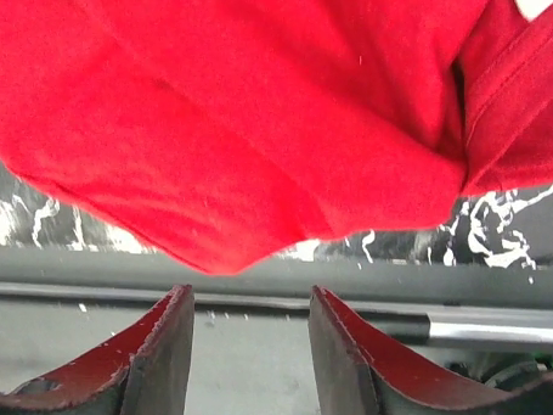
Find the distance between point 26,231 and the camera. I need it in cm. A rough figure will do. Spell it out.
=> twenty-eight centimetres
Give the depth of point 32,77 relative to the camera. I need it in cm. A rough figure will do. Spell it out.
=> twenty-three centimetres
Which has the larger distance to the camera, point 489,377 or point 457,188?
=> point 489,377
